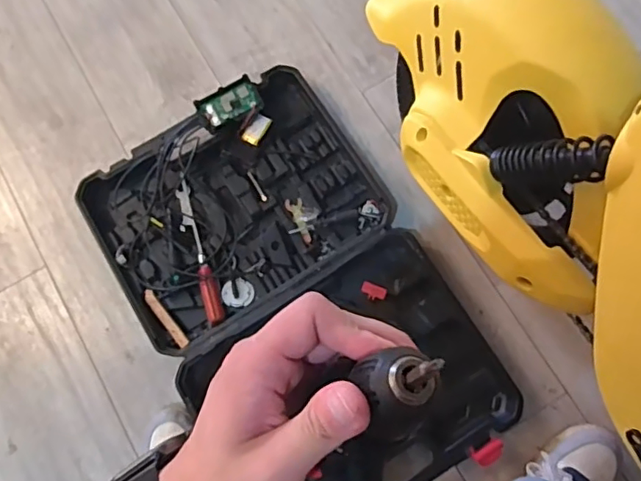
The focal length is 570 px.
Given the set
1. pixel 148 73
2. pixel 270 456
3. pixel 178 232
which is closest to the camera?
pixel 270 456

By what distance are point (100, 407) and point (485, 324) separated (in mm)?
598

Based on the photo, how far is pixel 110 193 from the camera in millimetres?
918

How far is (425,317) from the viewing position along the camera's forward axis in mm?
859

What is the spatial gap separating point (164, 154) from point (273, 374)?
0.716 metres

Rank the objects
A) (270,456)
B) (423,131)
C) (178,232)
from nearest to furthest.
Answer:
(270,456)
(423,131)
(178,232)

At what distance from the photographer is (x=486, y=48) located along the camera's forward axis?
586 mm

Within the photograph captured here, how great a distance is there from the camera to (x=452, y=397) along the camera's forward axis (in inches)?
33.50

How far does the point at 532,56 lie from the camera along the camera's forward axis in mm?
556

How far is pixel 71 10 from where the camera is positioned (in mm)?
1041

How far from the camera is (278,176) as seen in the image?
0.921 m

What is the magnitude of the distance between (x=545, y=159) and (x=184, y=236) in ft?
1.848

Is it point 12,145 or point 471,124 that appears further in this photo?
point 12,145

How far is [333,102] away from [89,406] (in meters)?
0.614

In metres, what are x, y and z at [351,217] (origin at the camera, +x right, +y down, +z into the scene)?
(0.048, -0.036, 0.886)

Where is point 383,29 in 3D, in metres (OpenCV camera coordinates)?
(0.082, -0.274, 0.739)

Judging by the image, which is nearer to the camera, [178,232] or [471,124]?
[471,124]

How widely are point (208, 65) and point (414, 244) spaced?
48.3cm

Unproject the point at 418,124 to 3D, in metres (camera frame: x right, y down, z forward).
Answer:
(0.118, -0.138, 0.677)

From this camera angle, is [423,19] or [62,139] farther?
[62,139]

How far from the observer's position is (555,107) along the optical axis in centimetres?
56.2

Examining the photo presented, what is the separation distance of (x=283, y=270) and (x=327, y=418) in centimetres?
64.8

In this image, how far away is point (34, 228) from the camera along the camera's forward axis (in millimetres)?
948
